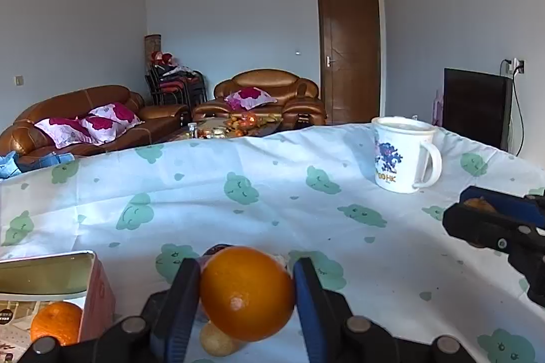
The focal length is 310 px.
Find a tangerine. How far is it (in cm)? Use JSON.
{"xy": [245, 288], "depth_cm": 10.4}
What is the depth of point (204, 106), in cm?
351.7
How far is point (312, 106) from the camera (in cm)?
335.7
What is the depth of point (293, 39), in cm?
390.7
